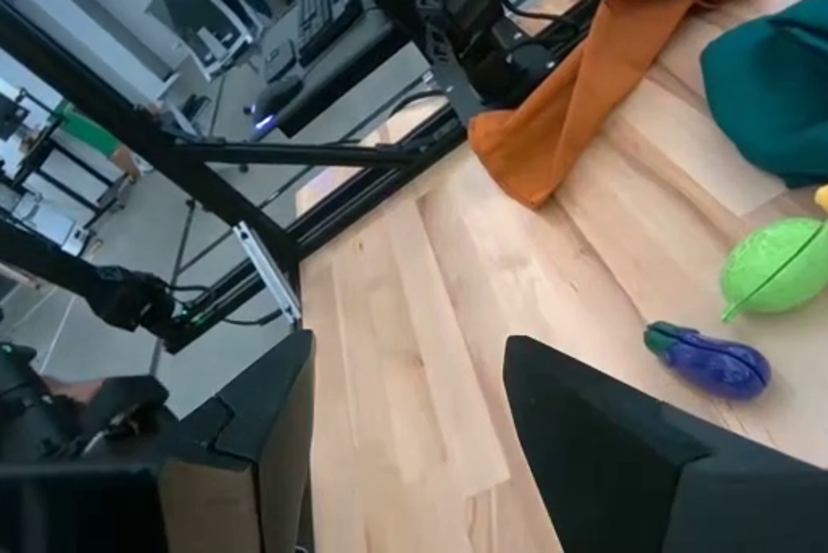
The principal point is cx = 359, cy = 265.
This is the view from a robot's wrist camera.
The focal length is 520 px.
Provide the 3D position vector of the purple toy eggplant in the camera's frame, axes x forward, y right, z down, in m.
[0.311, 0.220, 0.059]

